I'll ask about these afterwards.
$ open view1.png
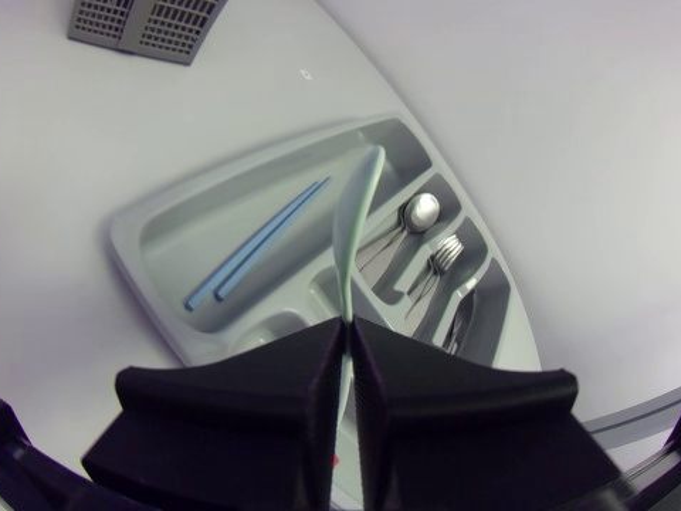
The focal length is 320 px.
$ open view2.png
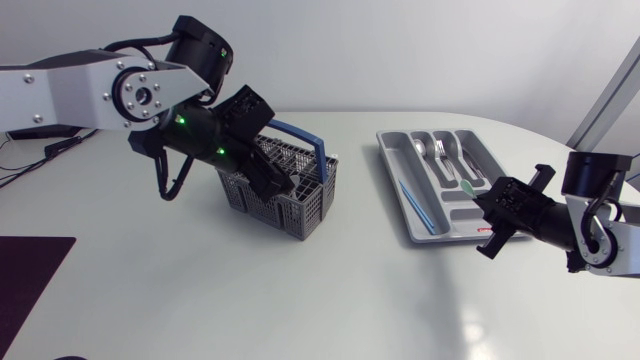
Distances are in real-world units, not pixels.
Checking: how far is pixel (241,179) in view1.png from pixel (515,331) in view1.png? 502 mm
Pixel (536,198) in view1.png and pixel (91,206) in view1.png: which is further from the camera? pixel (536,198) in view1.png
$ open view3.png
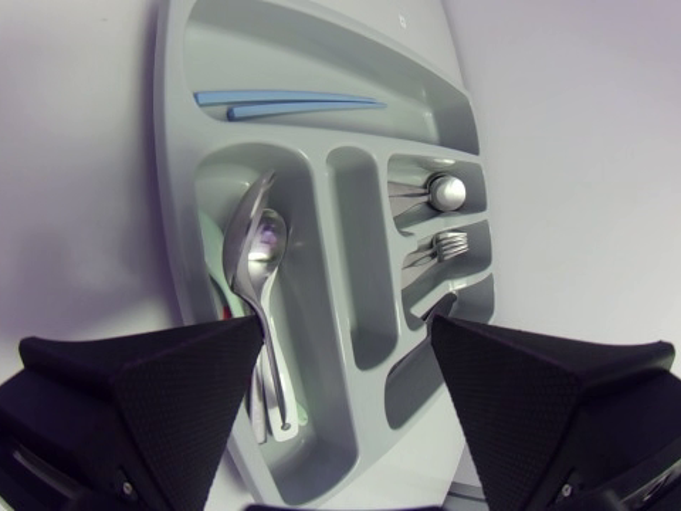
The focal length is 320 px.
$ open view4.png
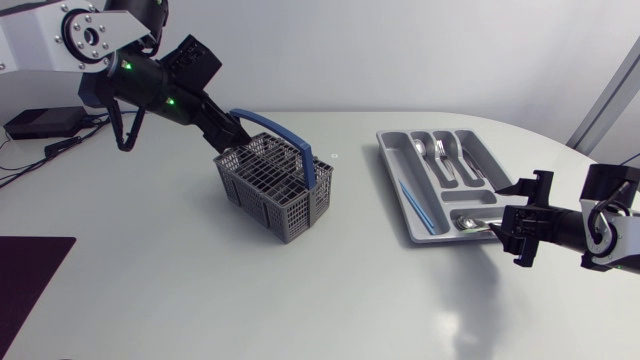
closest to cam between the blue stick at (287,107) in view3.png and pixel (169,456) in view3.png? pixel (169,456) in view3.png
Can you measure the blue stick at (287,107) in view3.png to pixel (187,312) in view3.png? 131 mm
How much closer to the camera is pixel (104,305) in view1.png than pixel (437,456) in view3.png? 238 mm
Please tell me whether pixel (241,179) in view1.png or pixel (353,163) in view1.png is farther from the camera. pixel (353,163) in view1.png
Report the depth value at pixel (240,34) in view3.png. 145 mm
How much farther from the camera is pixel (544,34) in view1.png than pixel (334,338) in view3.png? 225 mm
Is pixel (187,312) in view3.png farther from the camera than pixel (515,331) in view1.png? no
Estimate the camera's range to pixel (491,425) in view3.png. 67 mm
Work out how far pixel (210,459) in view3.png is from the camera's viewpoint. 72 mm
